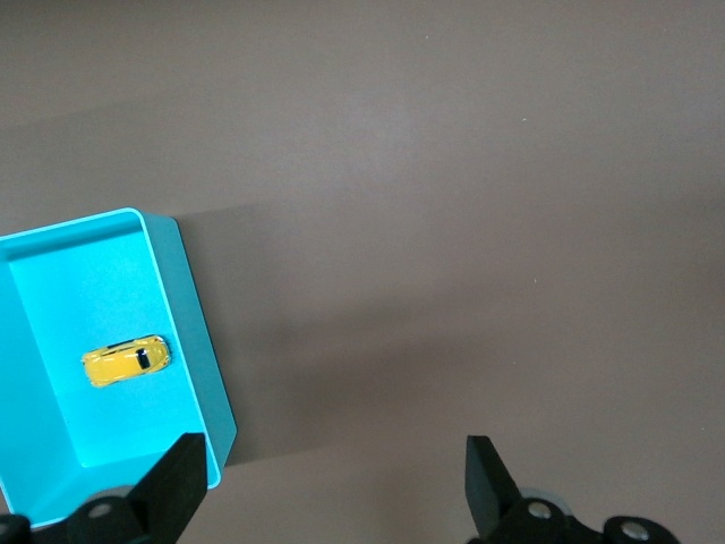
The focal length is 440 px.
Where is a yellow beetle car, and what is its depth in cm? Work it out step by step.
Location: (127, 359)
Edges: (86, 371), (167, 349)
Span in the image = √((167 − 86)² + (371 − 349)²) = 84 px
True span ≈ 10.1 cm
Depth = focal length × true span ÷ span in the image = 440 × 10.1 ÷ 84 = 52.9 cm
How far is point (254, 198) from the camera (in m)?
0.538
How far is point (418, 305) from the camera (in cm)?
56.0
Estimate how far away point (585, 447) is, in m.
0.592
